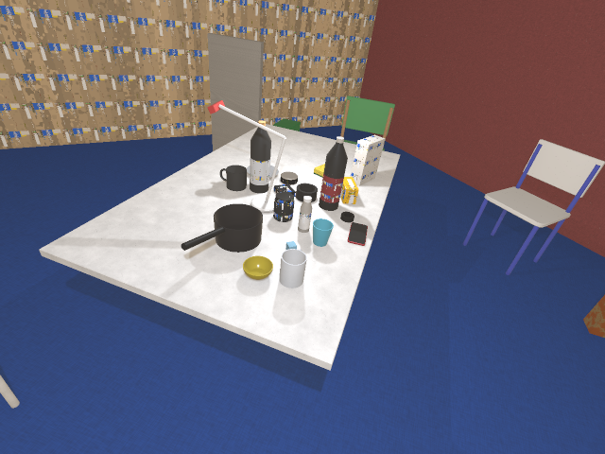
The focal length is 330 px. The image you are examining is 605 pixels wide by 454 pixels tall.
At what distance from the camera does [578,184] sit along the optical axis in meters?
2.26

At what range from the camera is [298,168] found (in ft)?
5.77

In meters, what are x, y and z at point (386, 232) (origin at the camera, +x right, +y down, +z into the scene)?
(0.689, 0.043, 2.709)

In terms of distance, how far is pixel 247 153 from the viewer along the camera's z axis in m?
1.85

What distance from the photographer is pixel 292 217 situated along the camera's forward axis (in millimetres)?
1333

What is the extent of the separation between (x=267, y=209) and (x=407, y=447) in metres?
1.15

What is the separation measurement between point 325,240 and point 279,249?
0.17 meters

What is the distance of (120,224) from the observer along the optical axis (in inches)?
46.84

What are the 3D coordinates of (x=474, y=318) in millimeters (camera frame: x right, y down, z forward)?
(1054, 560, 2020)

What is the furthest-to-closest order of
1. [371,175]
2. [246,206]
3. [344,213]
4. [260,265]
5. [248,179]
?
[371,175] → [248,179] → [344,213] → [246,206] → [260,265]

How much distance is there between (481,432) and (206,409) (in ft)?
3.98

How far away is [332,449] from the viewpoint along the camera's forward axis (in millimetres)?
1333

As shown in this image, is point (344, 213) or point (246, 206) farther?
point (344, 213)

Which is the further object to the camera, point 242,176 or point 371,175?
point 371,175

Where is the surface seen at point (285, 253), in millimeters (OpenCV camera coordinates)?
(-52, 81, 1025)

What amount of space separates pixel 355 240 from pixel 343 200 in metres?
0.29

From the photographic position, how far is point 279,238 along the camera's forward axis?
1.23 meters

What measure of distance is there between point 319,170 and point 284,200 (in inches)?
19.69

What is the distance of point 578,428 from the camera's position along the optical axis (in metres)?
1.52

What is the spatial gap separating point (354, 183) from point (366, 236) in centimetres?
32.2

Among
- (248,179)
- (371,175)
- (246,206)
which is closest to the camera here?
(246,206)

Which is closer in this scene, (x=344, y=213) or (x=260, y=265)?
(x=260, y=265)

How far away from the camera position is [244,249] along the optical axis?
113.4 centimetres
